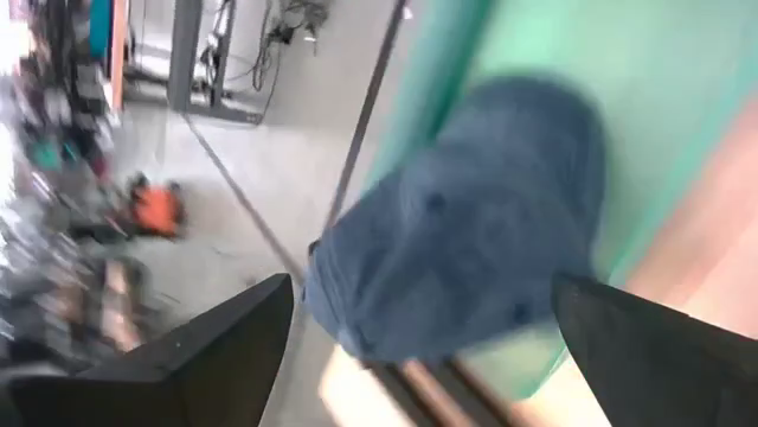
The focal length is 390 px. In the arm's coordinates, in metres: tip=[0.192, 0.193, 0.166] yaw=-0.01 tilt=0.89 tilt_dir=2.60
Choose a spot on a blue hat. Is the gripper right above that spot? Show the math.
Blue hat: at (474, 225)
Spot straight below the gripper: (529, 270)
Gap right in the image: about -0.016 m
Gap up in the image: about 0.018 m
Image right, in the arm's axes = (cos(yaw), sin(yaw)) = (cos(-0.01), sin(-0.01)) = (1.000, -0.010)
Image up, in the arm's axes = (-sin(yaw), cos(yaw)) = (0.010, 1.000)
Move = gap right * image right + gap up * image up = -0.016 * (1.000, -0.010) + 0.018 * (0.010, 1.000) = (-0.016, 0.018) m
Goal = tip + move = (0.192, 0.193) + (-0.016, 0.018) = (0.176, 0.211) m
Distance to move = sqrt((-0.016)^2 + 0.018^2) = 0.024 m
Lined up (within 0.02 m)? 0.024 >= 0.02, so no
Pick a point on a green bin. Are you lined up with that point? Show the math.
Green bin: at (663, 108)
Spot straight below the gripper: (529, 270)
Gap right in the image: about 0.029 m
Gap up in the image: about 0.084 m
Image right, in the arm's axes = (cos(yaw), sin(yaw)) = (cos(-0.01), sin(-0.01)) = (1.000, -0.010)
Image up, in the arm's axes = (-sin(yaw), cos(yaw)) = (0.010, 1.000)
Move = gap right * image right + gap up * image up = 0.029 * (1.000, -0.010) + 0.084 * (0.010, 1.000) = (0.030, 0.084) m
Goal = tip + move = (0.192, 0.193) + (0.030, 0.084) = (0.222, 0.277) m
Distance to move = sqrt(0.030^2 + 0.084^2) = 0.089 m
Lined up (within 0.02 m)? 0.089 >= 0.02, so no
